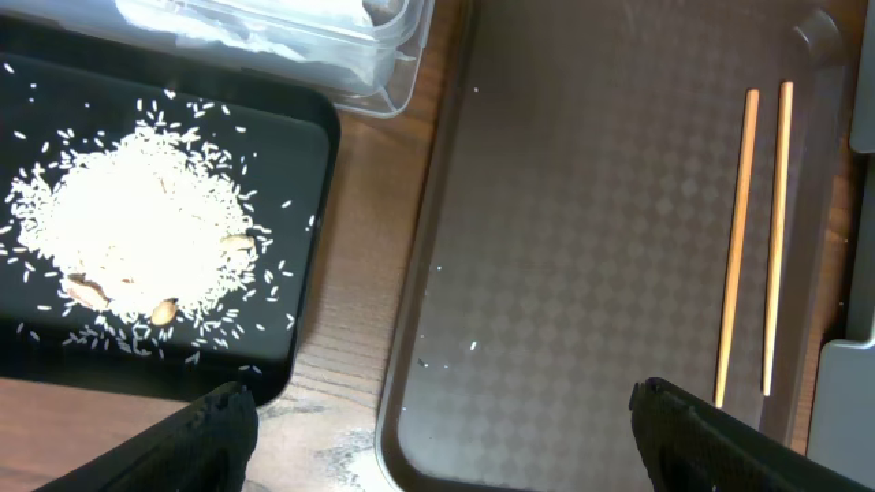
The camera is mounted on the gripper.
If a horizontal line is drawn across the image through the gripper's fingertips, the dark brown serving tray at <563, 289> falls above it.
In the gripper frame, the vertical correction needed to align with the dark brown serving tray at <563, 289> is 93 mm down.
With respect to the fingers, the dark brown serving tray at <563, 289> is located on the right.
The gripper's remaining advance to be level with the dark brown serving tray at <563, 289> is 199 mm.
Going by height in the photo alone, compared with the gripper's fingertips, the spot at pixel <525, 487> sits lower.
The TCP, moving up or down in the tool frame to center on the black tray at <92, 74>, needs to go 48 mm up.
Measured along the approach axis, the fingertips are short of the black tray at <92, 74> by 219 mm.
